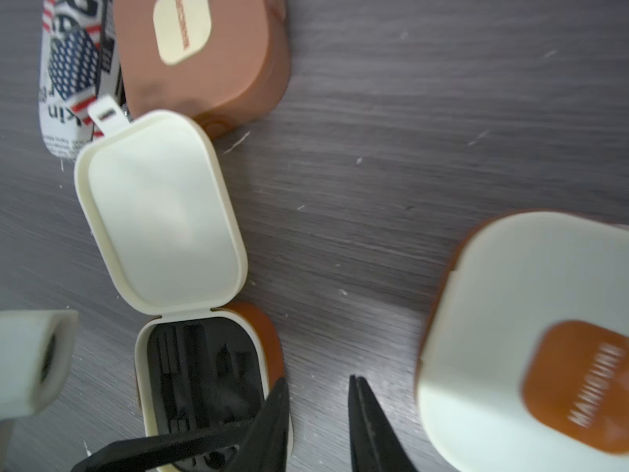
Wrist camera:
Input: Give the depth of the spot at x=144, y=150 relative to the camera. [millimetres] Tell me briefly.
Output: Depth: 152 mm.
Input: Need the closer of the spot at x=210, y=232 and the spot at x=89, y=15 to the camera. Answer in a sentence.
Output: I'd say the spot at x=210, y=232.
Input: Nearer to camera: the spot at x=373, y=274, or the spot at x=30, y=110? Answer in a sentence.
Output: The spot at x=373, y=274 is closer.
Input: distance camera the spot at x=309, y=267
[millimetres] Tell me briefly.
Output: 162 mm or so.
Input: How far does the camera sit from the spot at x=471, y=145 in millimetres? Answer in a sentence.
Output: It's 126 mm away.
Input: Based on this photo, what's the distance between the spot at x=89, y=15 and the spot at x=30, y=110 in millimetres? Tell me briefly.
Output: Estimated: 151 mm.
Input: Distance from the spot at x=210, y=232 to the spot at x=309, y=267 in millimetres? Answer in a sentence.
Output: They're about 59 mm apart.
